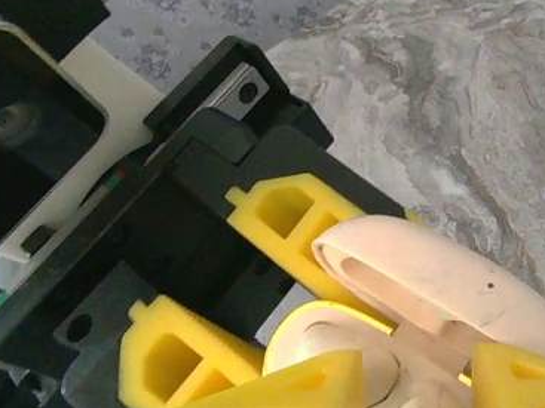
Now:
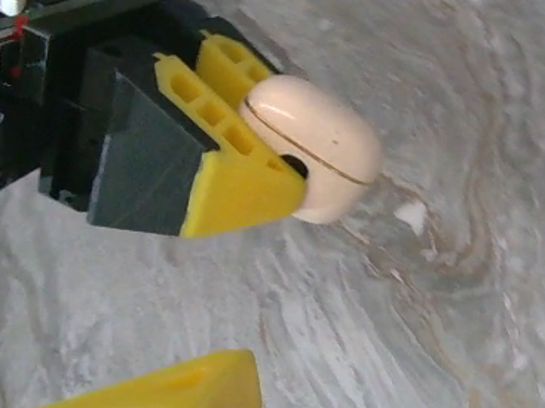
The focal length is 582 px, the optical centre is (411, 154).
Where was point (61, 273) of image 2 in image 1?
hidden
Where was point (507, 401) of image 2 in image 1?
out of view
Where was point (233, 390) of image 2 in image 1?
on the gripper
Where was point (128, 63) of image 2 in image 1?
moved
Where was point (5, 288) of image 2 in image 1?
hidden
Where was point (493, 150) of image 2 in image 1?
out of view
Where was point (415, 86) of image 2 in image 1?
out of view
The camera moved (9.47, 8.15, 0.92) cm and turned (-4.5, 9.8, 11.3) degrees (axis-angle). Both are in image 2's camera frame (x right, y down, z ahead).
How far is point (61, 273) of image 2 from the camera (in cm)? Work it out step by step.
Same point in image 1: hidden, so can't triangulate
Estimated depth ≈ 40.5 cm
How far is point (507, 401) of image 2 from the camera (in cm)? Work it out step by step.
Same point in image 1: out of view, so can't triangulate
Estimated depth ≈ 29.3 cm
